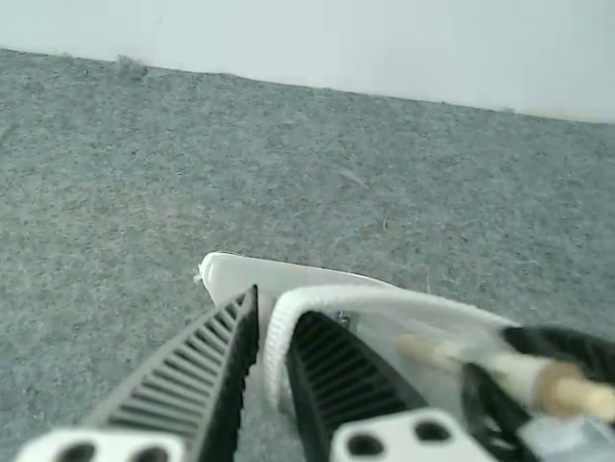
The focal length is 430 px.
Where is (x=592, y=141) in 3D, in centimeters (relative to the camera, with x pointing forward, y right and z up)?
(38.3, 25.1, 8.2)

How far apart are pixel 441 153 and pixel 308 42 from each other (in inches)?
6.29

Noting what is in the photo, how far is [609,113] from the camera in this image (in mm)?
408

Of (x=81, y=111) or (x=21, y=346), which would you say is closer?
(x=21, y=346)

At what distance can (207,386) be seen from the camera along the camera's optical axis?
0.09m

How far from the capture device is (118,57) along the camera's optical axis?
1.358ft

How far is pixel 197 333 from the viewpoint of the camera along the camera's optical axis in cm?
10.6

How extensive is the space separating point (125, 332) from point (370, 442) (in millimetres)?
237

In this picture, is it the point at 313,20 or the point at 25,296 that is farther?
the point at 313,20

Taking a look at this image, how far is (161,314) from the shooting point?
27.8cm

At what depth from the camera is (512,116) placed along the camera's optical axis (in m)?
0.39

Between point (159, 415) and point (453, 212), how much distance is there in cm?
29.1

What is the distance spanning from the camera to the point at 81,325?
0.27 m

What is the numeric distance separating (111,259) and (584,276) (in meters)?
0.33

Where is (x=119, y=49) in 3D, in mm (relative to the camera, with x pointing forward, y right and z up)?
(416, -179, 177)

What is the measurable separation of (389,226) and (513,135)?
15.4 cm

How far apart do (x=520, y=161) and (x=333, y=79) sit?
0.18 metres

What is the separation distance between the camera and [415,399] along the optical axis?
0.272ft

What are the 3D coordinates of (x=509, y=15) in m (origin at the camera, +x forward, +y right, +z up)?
(0.375, 0.174, 0.188)

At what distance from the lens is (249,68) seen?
1.340 ft
